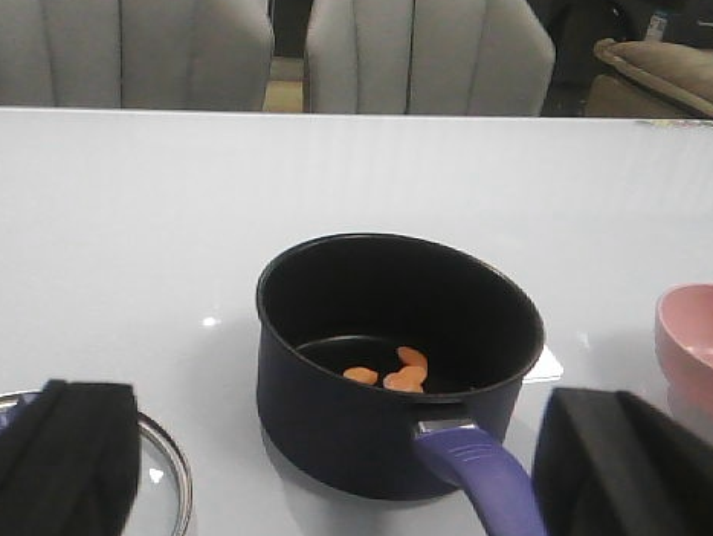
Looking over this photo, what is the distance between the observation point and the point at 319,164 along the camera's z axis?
821 millimetres

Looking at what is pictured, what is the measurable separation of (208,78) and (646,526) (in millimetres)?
1241

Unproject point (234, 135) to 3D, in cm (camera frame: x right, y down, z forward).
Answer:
(-14.1, -15.3, 86.1)

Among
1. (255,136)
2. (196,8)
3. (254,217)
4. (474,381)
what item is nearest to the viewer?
(474,381)

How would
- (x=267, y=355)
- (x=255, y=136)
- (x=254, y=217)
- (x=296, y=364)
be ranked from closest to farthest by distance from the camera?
(x=296, y=364)
(x=267, y=355)
(x=254, y=217)
(x=255, y=136)

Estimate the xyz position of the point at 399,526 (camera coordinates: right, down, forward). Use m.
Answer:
(0.023, 0.141, 0.415)

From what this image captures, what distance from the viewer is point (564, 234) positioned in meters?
0.749

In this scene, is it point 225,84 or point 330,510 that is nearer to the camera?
point 330,510

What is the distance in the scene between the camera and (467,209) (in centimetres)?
77.3

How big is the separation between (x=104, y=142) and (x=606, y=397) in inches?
30.23

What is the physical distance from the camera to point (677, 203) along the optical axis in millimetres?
852

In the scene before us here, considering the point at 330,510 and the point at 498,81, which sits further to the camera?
the point at 498,81

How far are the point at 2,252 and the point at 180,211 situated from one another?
15.9 centimetres

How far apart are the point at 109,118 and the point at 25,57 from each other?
0.373 meters

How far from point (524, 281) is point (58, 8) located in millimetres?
889

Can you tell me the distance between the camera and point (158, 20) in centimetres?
122.3

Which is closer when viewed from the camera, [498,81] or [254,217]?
[254,217]

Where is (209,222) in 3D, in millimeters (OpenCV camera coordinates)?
(-133, -42, 680)

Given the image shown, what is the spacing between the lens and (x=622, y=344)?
0.590 meters

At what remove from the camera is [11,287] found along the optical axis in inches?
21.85

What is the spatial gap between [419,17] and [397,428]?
1111 millimetres

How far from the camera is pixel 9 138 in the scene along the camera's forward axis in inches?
30.52

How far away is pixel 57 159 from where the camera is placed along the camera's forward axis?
74.9 centimetres
